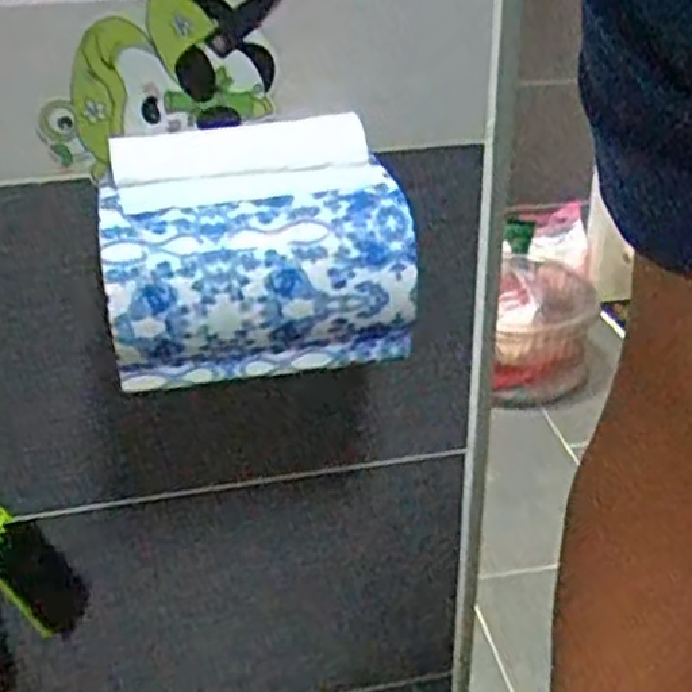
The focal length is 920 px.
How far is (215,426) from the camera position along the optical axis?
838mm

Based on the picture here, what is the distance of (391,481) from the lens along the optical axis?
0.90 metres

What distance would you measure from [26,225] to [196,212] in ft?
0.55

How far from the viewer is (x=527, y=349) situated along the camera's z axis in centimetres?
209.1

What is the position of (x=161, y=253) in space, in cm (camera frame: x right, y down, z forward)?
(-11.9, -6.0, 59.1)

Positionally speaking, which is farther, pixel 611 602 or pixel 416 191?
pixel 416 191

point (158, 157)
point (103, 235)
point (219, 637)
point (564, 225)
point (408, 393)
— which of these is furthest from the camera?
point (564, 225)

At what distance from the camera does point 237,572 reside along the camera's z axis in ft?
3.01

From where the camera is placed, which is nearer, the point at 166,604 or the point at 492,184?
the point at 492,184

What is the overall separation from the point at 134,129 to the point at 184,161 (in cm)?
4.4

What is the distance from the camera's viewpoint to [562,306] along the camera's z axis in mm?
2174

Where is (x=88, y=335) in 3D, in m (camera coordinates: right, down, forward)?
(-0.222, -0.009, 0.795)

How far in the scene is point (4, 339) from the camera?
76.6 cm

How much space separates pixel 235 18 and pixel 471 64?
0.604 feet

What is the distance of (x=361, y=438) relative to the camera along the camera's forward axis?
87.4 centimetres

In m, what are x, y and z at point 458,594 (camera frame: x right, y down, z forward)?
(0.122, 0.267, 1.002)

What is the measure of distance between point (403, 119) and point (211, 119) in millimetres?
146

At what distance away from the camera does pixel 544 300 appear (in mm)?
2303

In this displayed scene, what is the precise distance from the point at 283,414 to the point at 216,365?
0.22 m

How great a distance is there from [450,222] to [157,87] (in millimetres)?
264

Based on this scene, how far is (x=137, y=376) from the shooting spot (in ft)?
2.05

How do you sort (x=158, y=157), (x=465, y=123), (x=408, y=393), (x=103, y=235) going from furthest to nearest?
(x=408, y=393)
(x=465, y=123)
(x=158, y=157)
(x=103, y=235)
